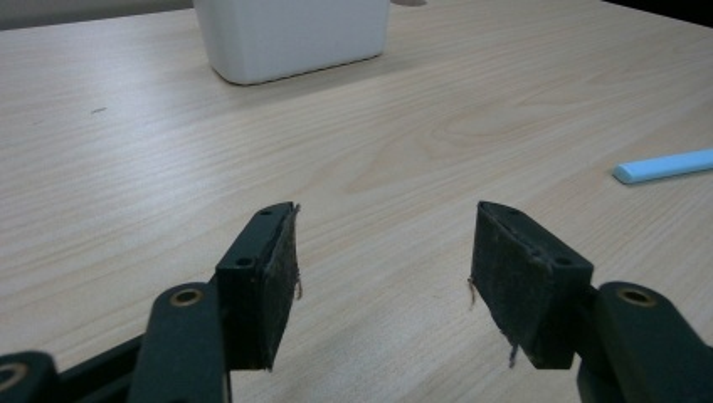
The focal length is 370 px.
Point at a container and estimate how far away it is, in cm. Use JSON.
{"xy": [273, 39], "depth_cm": 25.2}
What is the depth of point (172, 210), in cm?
16.9
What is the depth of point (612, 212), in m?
0.183
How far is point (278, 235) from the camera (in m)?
0.083
